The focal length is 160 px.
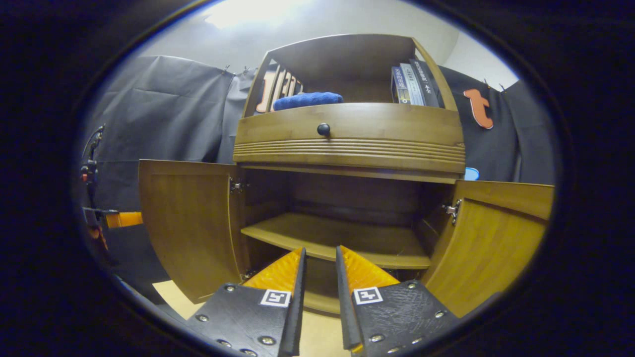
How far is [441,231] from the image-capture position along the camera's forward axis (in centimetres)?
25.1

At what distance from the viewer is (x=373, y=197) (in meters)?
0.574

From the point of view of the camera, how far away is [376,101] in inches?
24.00

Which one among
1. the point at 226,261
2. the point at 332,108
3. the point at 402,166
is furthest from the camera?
the point at 226,261

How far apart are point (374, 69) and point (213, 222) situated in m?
0.899

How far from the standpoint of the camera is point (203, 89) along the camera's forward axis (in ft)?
2.059

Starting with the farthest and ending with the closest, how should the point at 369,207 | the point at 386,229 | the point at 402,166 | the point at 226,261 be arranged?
the point at 369,207
the point at 386,229
the point at 226,261
the point at 402,166

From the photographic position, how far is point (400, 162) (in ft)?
0.789

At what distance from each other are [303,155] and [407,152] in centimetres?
19.3

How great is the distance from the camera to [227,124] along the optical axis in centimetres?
74.6

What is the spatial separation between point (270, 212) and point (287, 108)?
1.343ft

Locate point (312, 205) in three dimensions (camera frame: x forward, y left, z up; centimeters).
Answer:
(65.5, 2.5, -10.9)

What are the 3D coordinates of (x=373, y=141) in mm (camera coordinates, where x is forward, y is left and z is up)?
(259, -96, 81)

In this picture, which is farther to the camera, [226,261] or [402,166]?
[226,261]

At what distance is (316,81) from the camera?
0.692 metres

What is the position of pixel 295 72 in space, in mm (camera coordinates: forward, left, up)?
(615, 114, 623)

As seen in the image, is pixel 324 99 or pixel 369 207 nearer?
pixel 324 99

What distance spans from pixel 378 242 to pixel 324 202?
1.013 ft

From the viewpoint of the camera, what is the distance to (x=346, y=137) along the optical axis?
0.278 m

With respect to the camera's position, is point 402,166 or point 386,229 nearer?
point 402,166

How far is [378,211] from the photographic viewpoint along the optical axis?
0.564m

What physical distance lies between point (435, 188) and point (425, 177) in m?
0.169

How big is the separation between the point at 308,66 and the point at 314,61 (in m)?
0.050
